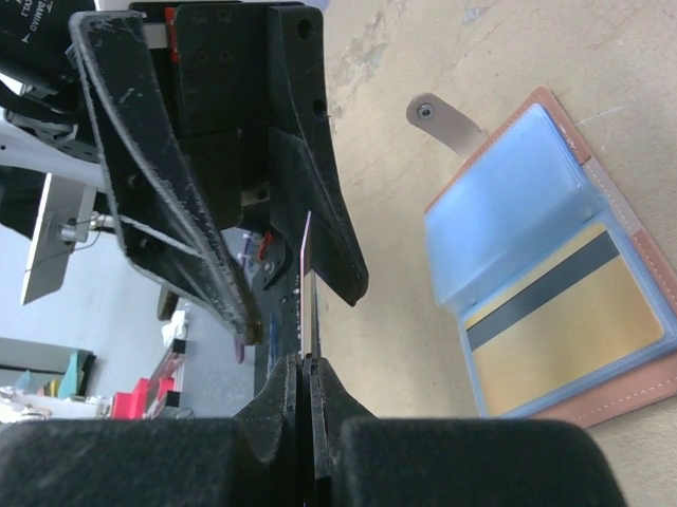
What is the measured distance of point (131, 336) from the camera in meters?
2.895

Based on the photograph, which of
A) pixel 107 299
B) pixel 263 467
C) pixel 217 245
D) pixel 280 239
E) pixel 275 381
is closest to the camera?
pixel 263 467

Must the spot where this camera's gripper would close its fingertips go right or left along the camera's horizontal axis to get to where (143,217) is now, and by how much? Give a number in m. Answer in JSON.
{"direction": "left", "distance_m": 0.069}

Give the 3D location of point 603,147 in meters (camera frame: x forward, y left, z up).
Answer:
(0.211, -0.118, 0.047)

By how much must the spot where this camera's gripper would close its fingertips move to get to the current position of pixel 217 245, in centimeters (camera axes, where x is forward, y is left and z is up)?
(1.1, 3.1, 4.0)

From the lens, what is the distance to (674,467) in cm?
15.9

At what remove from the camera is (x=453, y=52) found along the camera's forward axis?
0.333 metres

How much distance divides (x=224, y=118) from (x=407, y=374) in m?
0.191

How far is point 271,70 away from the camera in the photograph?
0.639 ft

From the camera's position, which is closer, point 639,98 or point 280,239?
point 639,98

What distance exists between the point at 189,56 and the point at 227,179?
0.055 m

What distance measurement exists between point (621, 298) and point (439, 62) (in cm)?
23.3

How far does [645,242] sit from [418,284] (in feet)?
0.469

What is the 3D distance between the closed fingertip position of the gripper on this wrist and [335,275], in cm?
5.3

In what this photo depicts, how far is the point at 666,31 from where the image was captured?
0.197 meters

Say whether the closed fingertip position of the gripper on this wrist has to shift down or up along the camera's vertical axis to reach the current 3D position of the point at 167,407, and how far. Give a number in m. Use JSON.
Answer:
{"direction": "down", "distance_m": 0.255}

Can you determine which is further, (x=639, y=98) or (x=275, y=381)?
(x=639, y=98)

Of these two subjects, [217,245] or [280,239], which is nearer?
[217,245]

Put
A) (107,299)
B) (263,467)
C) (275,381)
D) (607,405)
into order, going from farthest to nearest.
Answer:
(107,299)
(607,405)
(275,381)
(263,467)

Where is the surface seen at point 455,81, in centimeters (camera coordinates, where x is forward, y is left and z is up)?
(32.2, -8.0, 11.9)

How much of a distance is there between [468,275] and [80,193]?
4.496 feet

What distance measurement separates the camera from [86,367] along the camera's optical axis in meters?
2.666

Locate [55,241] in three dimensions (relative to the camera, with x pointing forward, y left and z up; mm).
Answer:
(1288, 828, 36)

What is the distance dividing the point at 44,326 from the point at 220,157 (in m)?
3.049

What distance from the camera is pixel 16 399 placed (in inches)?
39.00

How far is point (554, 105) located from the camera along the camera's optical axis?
0.238 m

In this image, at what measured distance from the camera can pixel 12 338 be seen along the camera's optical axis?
8.359 ft
